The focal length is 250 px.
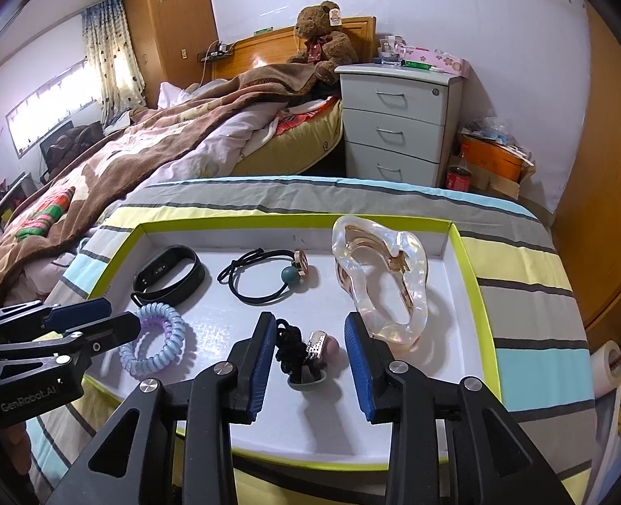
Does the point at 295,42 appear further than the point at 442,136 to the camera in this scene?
Yes

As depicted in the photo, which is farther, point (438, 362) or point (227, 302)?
point (227, 302)

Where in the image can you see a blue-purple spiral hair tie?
(155, 344)

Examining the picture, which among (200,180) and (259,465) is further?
(200,180)

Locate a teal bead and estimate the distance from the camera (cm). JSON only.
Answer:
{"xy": [291, 276], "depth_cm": 16.8}

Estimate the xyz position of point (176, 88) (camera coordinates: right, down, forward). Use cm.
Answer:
(-100.8, -125.1, 141.5)

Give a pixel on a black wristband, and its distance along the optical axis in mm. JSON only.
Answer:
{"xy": [169, 275], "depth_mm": 195}

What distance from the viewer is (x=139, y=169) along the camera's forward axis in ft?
1.754

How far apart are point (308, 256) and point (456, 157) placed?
912mm

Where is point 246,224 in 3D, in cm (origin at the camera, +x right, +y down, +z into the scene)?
(-5.0, -2.2, 19.2)

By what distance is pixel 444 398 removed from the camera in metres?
0.064

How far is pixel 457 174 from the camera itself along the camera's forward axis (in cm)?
81.1

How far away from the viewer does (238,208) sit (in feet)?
0.840

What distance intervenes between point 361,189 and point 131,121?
2.520 m

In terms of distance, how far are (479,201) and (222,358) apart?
0.923ft

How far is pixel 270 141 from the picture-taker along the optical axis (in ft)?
2.402

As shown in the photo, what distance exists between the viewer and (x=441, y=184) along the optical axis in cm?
85.6

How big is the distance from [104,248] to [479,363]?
0.391m

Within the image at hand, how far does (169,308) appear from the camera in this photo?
151 mm

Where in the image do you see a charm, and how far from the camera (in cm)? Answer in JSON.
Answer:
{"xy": [306, 353], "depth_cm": 12.5}

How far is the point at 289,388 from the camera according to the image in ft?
0.413
